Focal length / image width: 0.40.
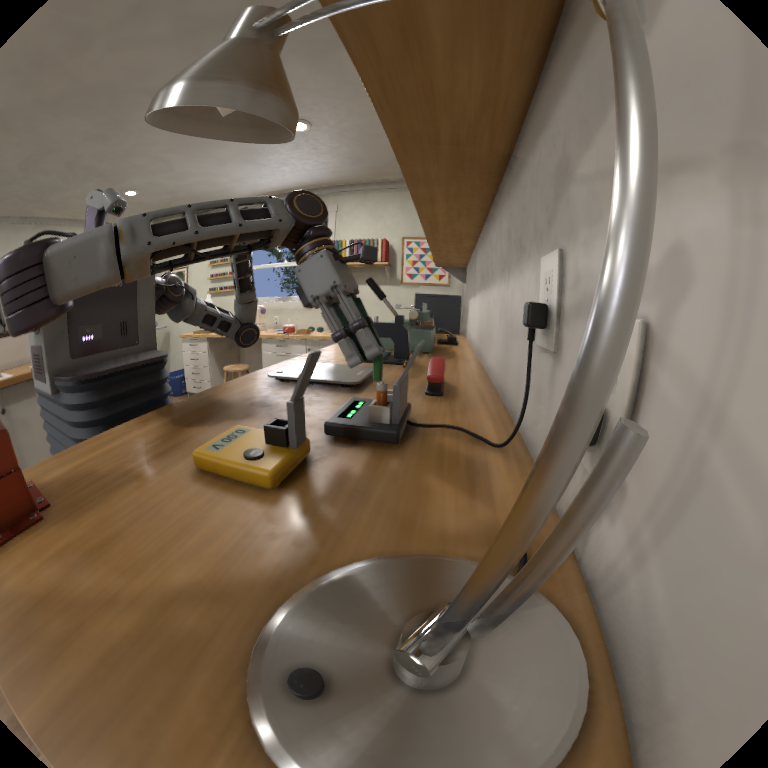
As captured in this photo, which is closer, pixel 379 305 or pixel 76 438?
pixel 76 438

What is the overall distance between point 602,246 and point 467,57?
0.973ft

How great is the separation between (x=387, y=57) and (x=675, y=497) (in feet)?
1.614

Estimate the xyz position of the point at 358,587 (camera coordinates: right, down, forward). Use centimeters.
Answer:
(-1.4, 11.5, 14.7)

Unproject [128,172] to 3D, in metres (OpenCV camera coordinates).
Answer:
(-2.301, -1.905, 1.600)

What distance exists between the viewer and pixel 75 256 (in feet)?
0.624

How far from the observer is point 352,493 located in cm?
27.3

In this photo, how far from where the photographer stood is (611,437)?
49 mm

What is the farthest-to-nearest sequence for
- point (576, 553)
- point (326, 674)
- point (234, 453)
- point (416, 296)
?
1. point (416, 296)
2. point (234, 453)
3. point (576, 553)
4. point (326, 674)

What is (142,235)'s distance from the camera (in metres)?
0.240

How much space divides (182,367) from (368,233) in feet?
10.695

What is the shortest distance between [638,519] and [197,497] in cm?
34.0

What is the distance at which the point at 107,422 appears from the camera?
0.450m

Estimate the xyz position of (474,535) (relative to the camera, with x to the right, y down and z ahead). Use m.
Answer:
(0.072, 0.120, 0.216)

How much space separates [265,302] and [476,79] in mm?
3482

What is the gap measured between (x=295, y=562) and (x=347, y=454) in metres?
0.173

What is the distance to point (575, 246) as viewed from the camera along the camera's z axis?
23.2cm

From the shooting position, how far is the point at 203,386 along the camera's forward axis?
3.116 metres

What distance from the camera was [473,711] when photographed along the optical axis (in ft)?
0.231

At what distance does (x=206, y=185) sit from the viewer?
7.831ft

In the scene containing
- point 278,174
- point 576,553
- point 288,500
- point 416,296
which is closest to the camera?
point 576,553

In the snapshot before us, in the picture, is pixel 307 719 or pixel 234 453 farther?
pixel 234 453

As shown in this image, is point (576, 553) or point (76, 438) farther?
point (76, 438)
